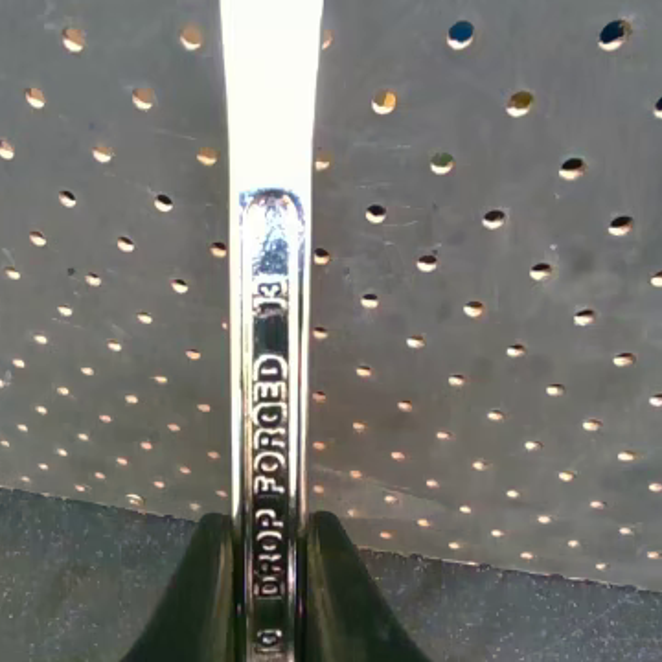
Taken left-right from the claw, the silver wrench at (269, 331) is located 2 mm right.
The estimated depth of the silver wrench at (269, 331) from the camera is 83 mm.
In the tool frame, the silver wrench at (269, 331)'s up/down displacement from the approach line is 38 mm up.
